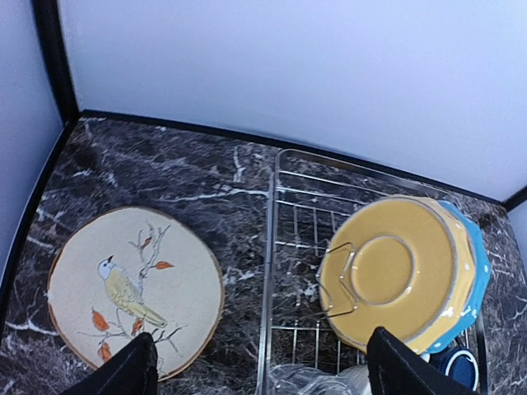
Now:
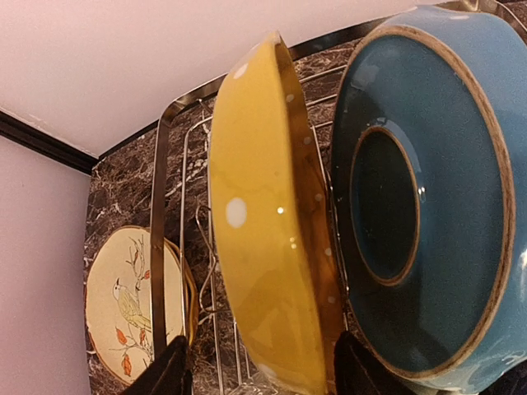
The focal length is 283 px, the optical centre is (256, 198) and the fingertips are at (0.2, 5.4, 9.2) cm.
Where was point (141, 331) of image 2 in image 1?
[137, 320]
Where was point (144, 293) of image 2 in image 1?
[153, 283]
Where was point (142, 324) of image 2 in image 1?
[140, 314]
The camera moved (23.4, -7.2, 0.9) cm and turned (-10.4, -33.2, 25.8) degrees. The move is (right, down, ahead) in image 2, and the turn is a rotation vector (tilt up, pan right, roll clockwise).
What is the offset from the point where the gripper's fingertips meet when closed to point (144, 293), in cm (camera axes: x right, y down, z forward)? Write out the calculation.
Same point in image 1: (153, 283)
Lens distortion: noticeable, but triangulation still works here
Corrected for the turn = (153, 283) rotated by (10.4, 33.2, -25.8) degrees = (352, 227)
Disparity in x = 352 - 144 = 208 px
Pixels from centre = 352 - 256 = 96 px
Depth = (focal length * move right - pixels from centre * move ahead) / disparity = (283 * 23.4 - 96 * 0.9) / 208 = (6622.2 - 86.4) / 208 = 6535.8 / 208 = 31.4 cm
Right of the camera ~ -13.7 cm
Down from the camera ~ 11.6 cm
From the fingertips = (right, down, depth) - fingertips = (-13.7, 11.6, 31.4) - (0.2, 5.4, 9.2) = (-13.9, 6.2, 22.2) cm
Is that point where the fingertips would close? no
